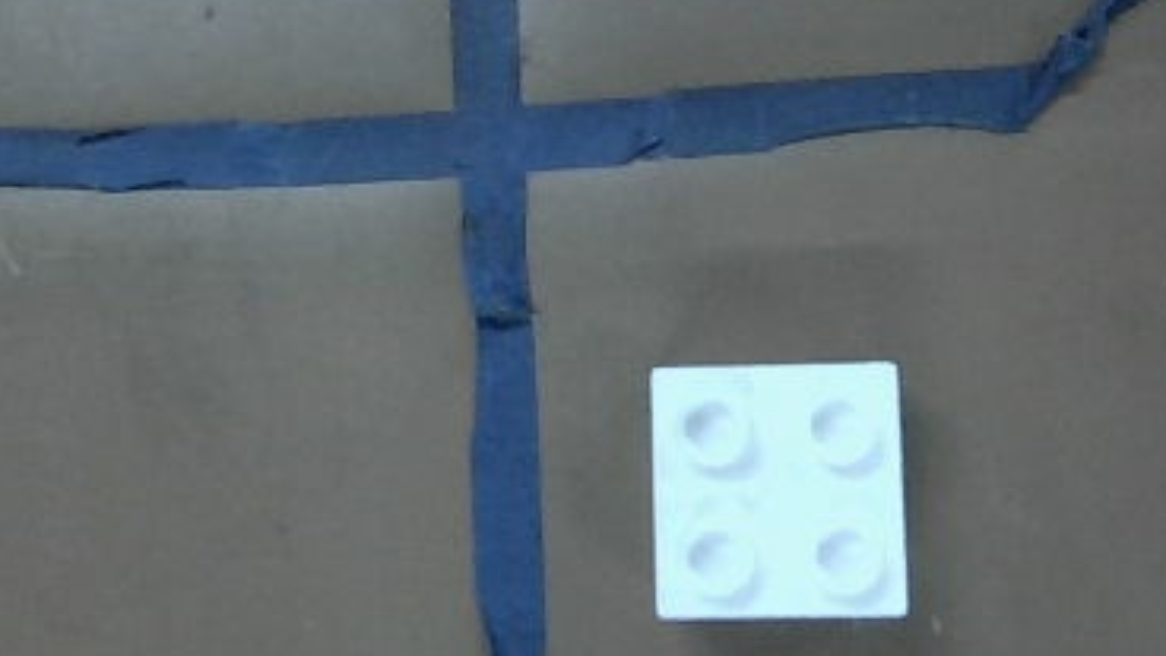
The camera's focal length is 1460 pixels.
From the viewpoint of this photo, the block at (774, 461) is 18.8 cm away.
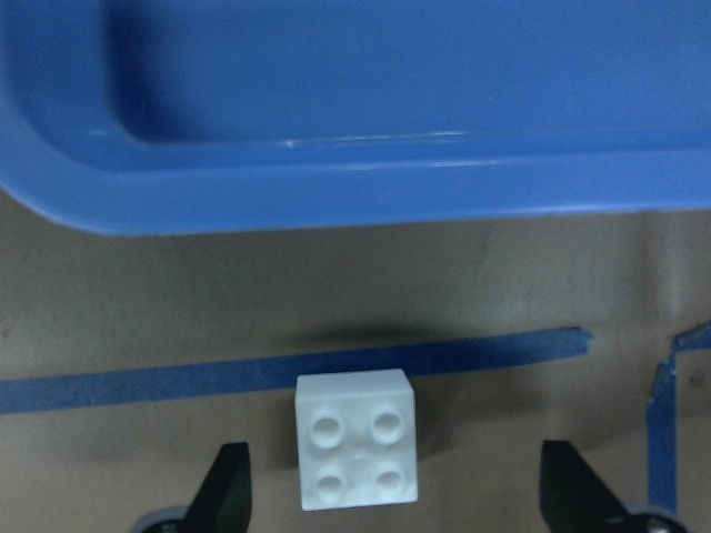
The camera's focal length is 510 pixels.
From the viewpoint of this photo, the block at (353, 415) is 14.3 cm away.
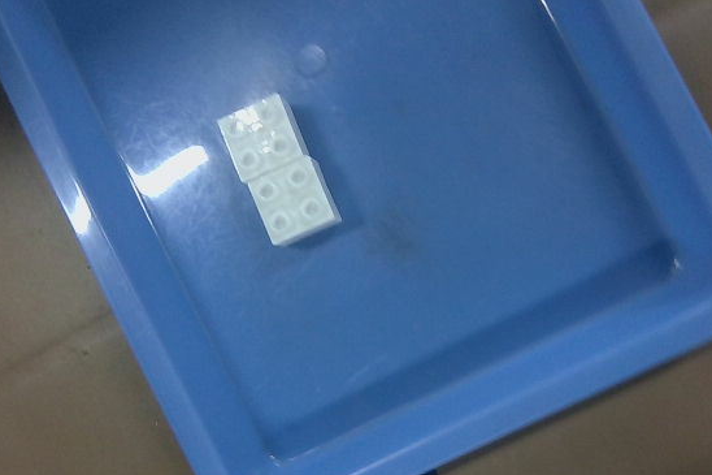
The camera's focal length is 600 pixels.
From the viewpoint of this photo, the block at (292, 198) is 27.5 cm away.
